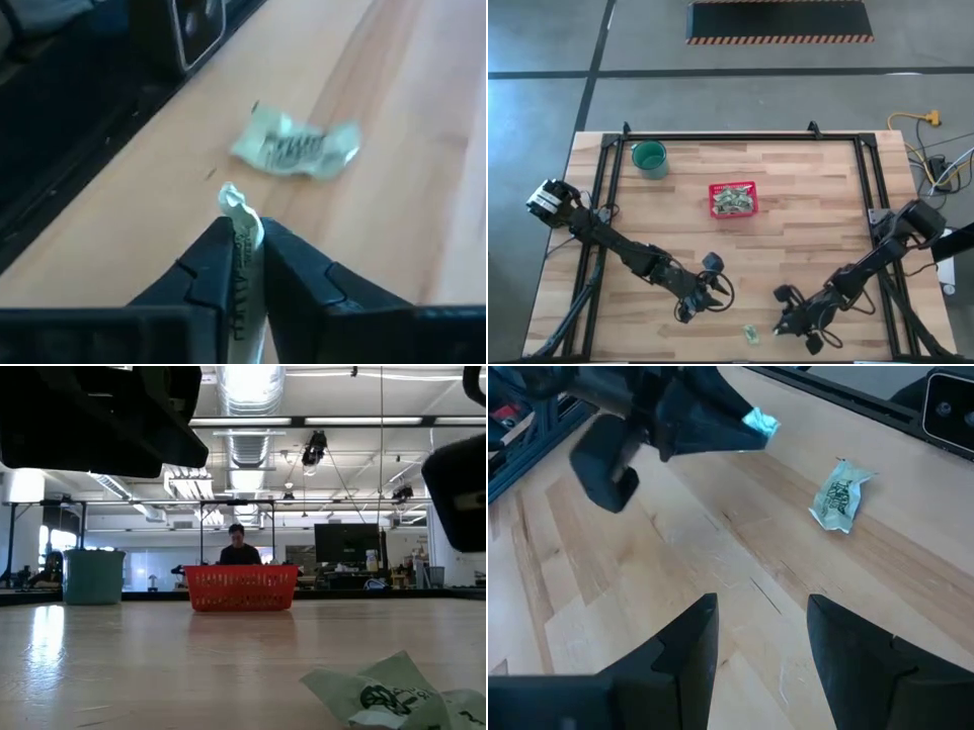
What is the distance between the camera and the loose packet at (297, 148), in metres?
0.164
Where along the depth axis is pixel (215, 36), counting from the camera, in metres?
0.189
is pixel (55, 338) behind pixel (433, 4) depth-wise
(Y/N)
N.
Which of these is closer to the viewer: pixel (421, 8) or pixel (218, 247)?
pixel (218, 247)
